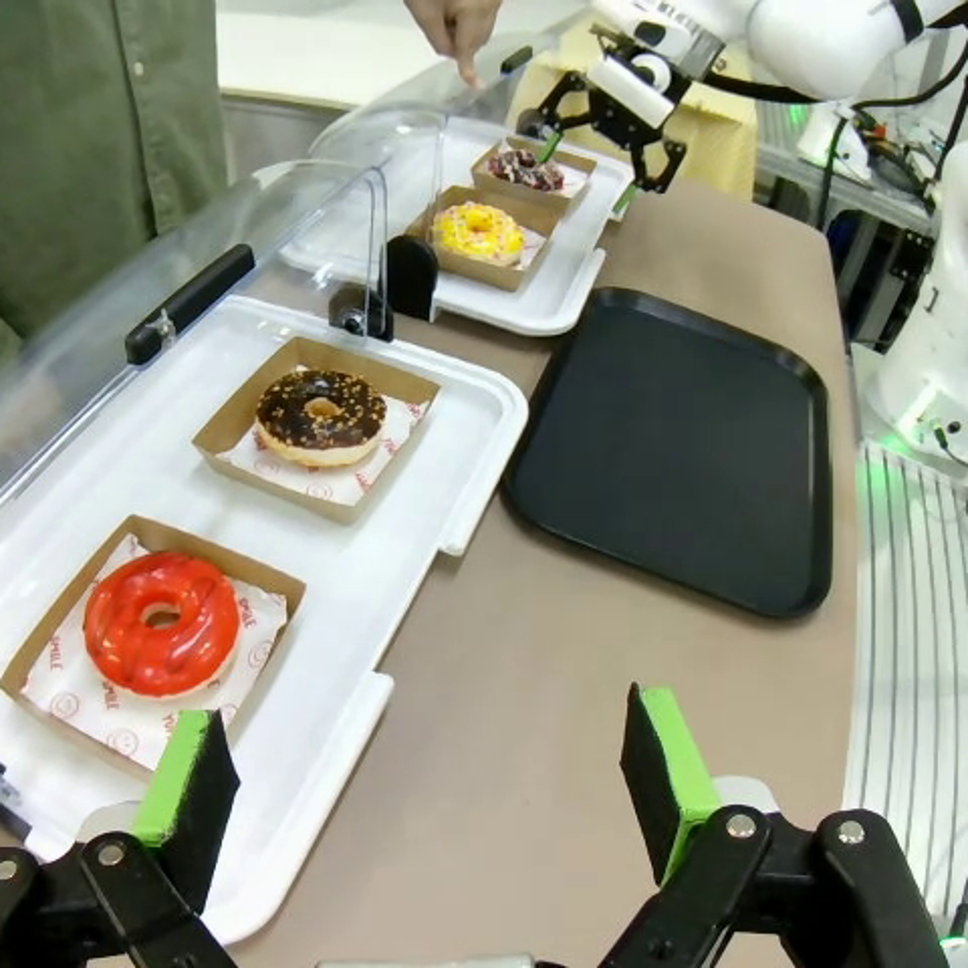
[request] Turn the picture a full 360 degrees. Is the red donut at (172,660) now to the left or right of the chocolate donut at (319,418)?
[reply] left
[request] In the camera's image, would moving the red donut at (172,660) straight to the right head it toward the chocolate donut at (319,418)?
[reply] yes
[request] To approach the white tray at (132,462), should a gripper at the image's centre head left or right in the picture?
[reply] left
[request] Could the gripper sweep through the whole right half of the photo and hit the part of the white tray at (132,462)?
[reply] no
